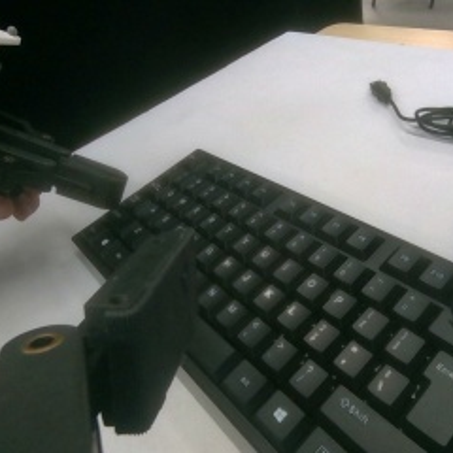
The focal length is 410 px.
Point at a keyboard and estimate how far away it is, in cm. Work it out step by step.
Position in the image: (331, 363)
Edges: (238, 427), (432, 253)
Span in pixels = √((432 − 238)² + (427 − 253)²) = 261 px
True span ≈ 12.6 cm
Depth = focal length × true span ÷ span in pixels = 410 × 12.6 ÷ 261 = 19.8 cm
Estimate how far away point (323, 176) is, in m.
0.32
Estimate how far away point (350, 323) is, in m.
0.20
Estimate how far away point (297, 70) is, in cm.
48.7
